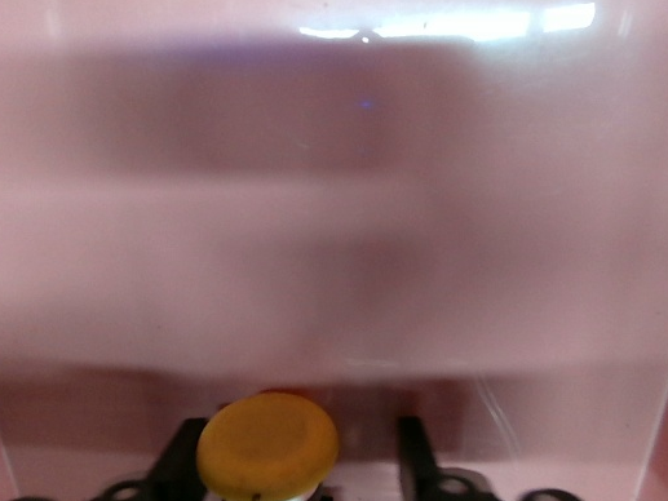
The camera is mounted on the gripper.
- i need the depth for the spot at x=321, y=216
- 13.7 cm.
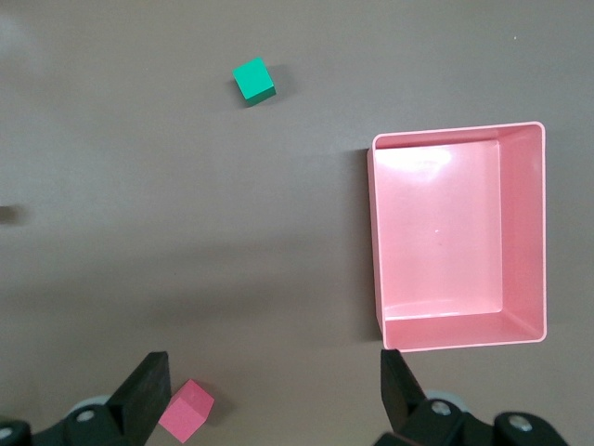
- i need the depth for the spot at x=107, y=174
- 61.3 cm.
